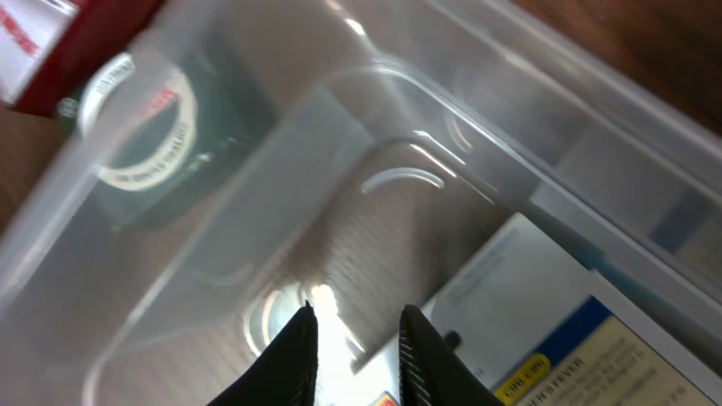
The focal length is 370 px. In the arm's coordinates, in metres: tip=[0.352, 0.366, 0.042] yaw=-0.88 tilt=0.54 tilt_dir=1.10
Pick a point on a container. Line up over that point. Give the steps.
Container: pixel (455, 123)
Where the gripper would land: (387, 298)
Gap right in the image ≈ 0.026 m
Gap up in the image ≈ 0.067 m
Image right, in the arm's axes = (cos(yaw), sin(yaw)) = (cos(-0.88), sin(-0.88)) = (0.637, -0.771)
Image up, in the arm's axes = (-sin(yaw), cos(yaw)) = (0.771, 0.637)
Move = gap right · image right + gap up · image up = 0.026 · (0.637, -0.771) + 0.067 · (0.771, 0.637) = (0.068, 0.023) m
Target = tip + move = (0.352, 0.366) + (0.068, 0.023) = (0.420, 0.389) m
Distance to move = √(0.068² + 0.023²) = 0.072 m
Lined up to begin with (within 0.02 m)? 0.072 ≥ 0.02, so no
